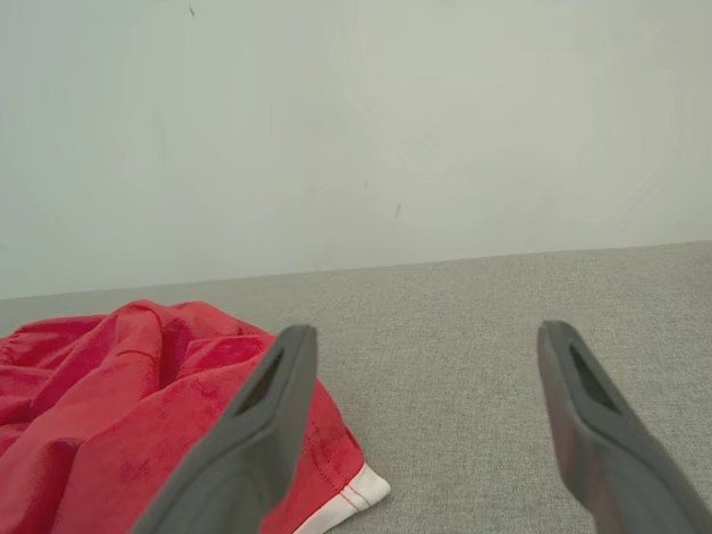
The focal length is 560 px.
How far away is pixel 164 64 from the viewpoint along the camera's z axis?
2.252ft

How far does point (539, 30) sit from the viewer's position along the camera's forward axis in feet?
1.85

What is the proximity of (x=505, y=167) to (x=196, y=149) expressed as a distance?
36.8 cm

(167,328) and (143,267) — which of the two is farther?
(143,267)

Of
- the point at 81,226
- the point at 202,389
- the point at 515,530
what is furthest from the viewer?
the point at 81,226

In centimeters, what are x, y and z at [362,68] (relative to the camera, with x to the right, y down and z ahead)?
(1.0, -21.3, 62.6)

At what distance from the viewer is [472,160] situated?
63.0cm

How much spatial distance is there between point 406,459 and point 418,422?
26 mm

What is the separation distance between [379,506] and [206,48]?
0.57 metres

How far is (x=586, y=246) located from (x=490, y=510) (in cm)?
47.8

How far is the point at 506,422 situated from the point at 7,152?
0.77 metres

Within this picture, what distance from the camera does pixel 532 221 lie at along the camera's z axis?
63.7 centimetres

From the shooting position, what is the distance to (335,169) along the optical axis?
678mm

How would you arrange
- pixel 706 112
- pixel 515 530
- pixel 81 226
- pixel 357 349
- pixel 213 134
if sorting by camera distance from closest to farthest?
pixel 515 530, pixel 357 349, pixel 706 112, pixel 213 134, pixel 81 226

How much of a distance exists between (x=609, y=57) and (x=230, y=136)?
43.1 cm

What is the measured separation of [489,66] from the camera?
58.8cm

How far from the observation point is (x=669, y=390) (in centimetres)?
26.0

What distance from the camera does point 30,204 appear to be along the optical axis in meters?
0.81

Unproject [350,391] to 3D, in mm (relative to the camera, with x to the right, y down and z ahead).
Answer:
(-3, 72, 319)

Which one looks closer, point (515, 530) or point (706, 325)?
point (515, 530)

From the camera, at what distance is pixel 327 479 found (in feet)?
0.78

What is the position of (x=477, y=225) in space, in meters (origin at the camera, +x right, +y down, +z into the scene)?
(0.146, -0.051, 0.656)

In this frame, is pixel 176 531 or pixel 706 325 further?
pixel 706 325
